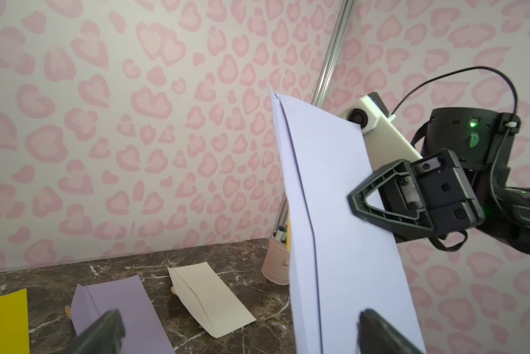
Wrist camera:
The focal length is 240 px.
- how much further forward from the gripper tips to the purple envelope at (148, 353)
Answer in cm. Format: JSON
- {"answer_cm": 18.1}
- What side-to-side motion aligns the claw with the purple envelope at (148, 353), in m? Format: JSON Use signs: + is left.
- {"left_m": 0.150}
